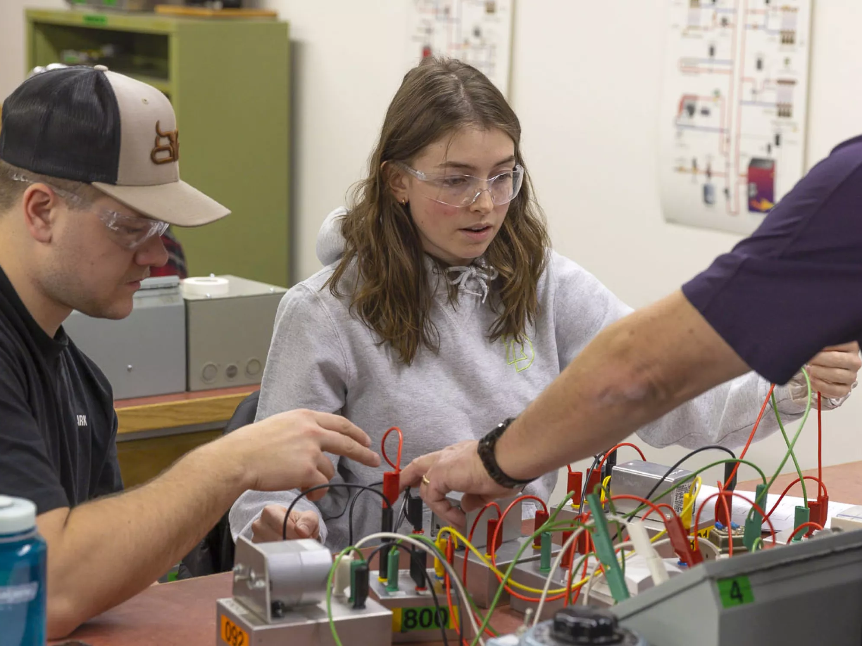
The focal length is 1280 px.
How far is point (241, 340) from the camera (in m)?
2.941
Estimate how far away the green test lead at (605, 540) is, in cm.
118.3
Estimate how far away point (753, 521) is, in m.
1.544
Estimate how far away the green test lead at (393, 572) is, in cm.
139.6
